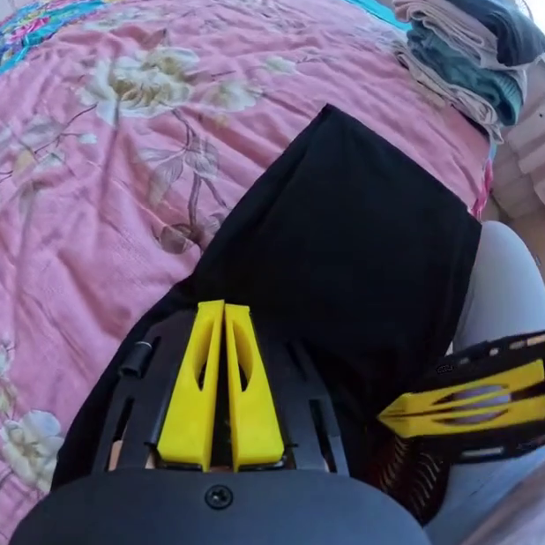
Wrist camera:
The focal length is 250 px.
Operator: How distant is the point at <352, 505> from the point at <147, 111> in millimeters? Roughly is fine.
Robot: 362
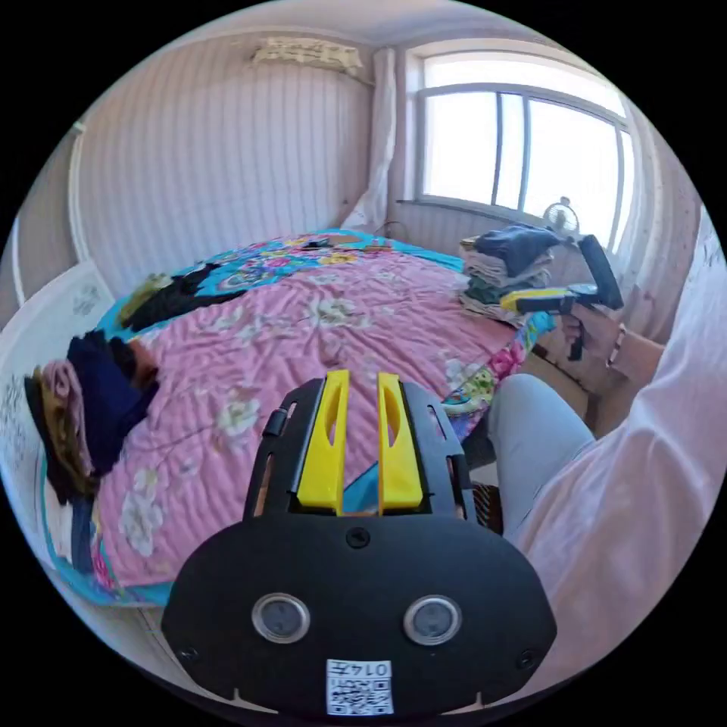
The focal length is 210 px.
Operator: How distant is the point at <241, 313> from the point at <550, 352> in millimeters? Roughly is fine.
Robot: 2297
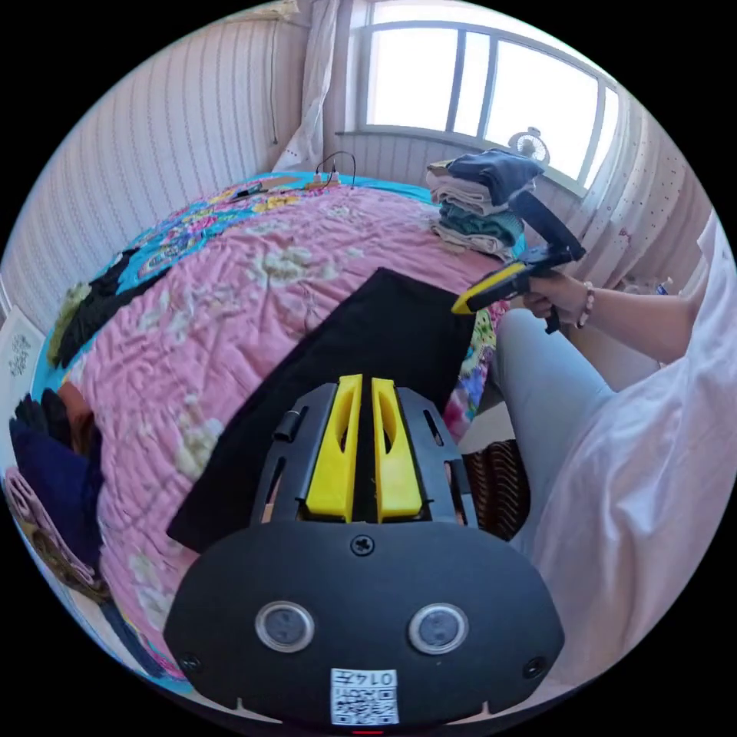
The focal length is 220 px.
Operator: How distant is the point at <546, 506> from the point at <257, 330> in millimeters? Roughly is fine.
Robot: 576
